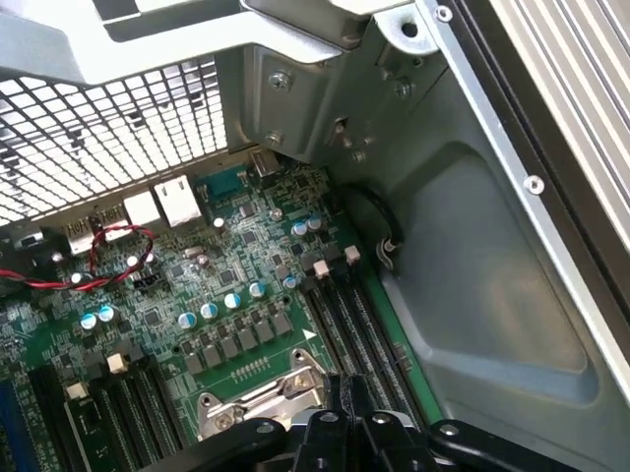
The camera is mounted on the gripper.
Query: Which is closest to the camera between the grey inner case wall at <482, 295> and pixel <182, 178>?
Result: That would be the grey inner case wall at <482, 295>.
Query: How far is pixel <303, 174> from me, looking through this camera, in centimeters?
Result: 25 cm or so.
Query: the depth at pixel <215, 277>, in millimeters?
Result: Pixel <215, 277> sits about 227 mm away.
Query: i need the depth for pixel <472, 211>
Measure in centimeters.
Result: I'd say 14 cm.
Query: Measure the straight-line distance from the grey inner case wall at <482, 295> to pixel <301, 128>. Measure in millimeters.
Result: About 101 mm, straight-line.
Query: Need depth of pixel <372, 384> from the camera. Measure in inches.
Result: Its depth is about 9 in.
